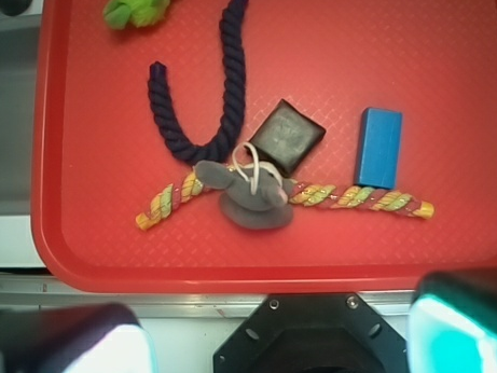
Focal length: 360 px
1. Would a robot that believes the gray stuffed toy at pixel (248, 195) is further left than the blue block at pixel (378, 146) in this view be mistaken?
no
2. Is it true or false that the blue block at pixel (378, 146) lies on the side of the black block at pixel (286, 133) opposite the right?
false
